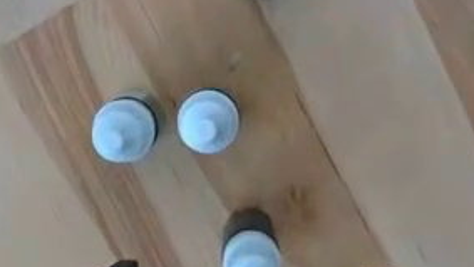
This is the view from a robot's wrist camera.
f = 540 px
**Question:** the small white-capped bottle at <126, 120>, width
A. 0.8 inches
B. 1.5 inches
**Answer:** A.

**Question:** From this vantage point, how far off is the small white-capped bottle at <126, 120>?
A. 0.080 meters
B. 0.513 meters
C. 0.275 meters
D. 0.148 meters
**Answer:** D.

